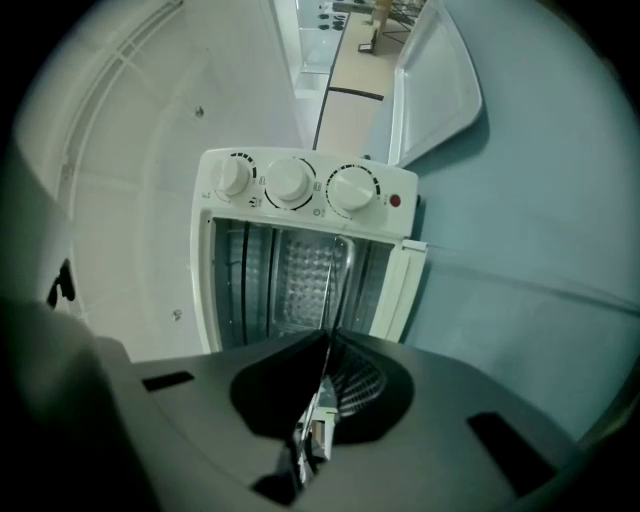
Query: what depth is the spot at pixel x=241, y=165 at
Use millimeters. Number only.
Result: 122
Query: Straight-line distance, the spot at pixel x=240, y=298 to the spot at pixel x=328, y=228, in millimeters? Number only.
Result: 190
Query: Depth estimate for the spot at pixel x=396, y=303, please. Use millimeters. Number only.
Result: 142
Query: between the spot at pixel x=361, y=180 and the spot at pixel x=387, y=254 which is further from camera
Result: spot at pixel x=387, y=254
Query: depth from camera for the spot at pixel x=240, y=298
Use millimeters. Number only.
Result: 223
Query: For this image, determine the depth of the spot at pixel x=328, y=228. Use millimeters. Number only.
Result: 146
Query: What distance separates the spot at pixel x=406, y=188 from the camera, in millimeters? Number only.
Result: 135
